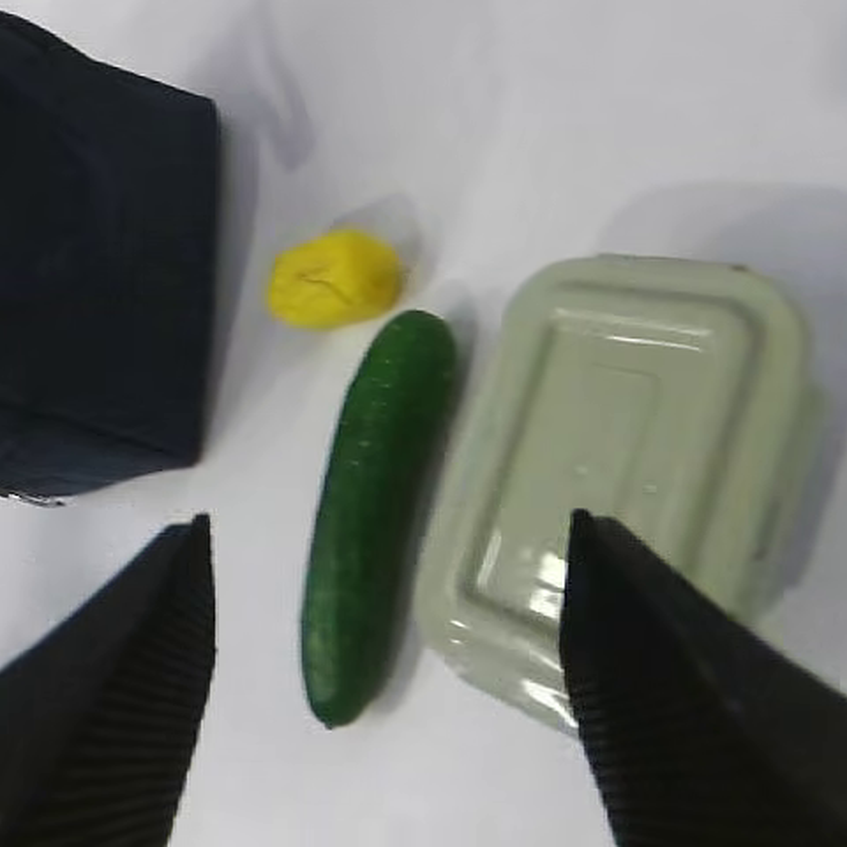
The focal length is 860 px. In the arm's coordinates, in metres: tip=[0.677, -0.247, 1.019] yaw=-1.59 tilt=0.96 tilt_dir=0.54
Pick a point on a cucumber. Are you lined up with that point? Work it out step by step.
Cucumber: pixel (374, 503)
Going straight down, the gripper lands at: (768, 638)
Gap right in the picture ≈ -0.136 m
Gap up in the picture ≈ 0.057 m
Picture right, in the arm's axes = (cos(yaw), sin(yaw)) = (cos(-1.59), sin(-1.59)) = (-0.019, -1.000)
Picture up, in the arm's axes = (-sin(yaw), cos(yaw)) = (1.000, -0.019)
Move = gap right × picture right + gap up × picture up = -0.136 × (-0.019, -1.000) + 0.057 × (1.000, -0.019) = (0.060, 0.135) m
Goal = tip + move = (0.677, -0.247) + (0.060, 0.135) = (0.737, -0.112) m
Distance to move = √(0.060² + 0.135²) = 0.148 m
Lined up (within 0.02 m)? 0.148 ≥ 0.02, so no
